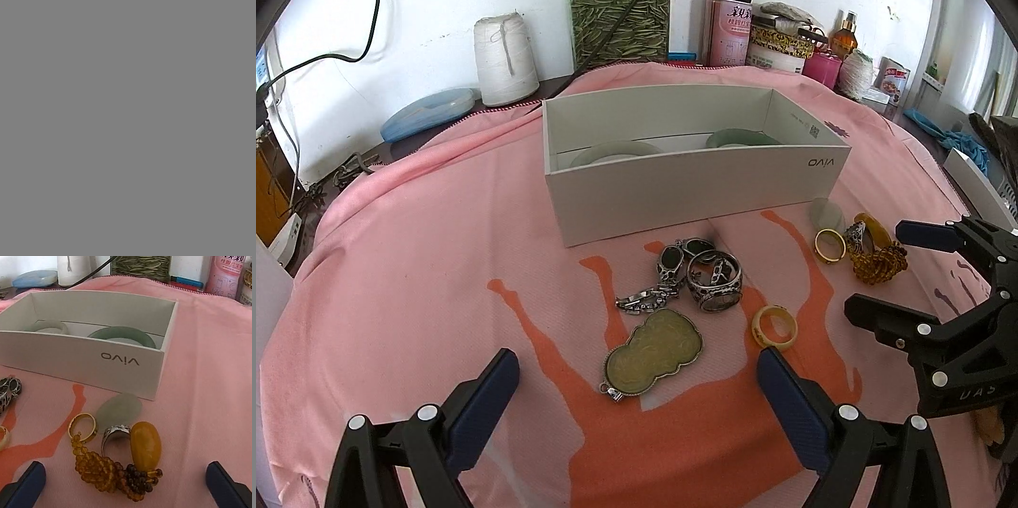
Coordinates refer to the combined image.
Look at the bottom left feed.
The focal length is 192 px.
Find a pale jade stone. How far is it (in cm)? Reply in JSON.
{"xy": [119, 410], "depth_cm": 14.0}
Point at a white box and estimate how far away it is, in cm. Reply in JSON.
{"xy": [76, 353], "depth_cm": 13.1}
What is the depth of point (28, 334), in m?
0.127
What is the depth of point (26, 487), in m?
0.084
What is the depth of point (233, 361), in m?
0.176
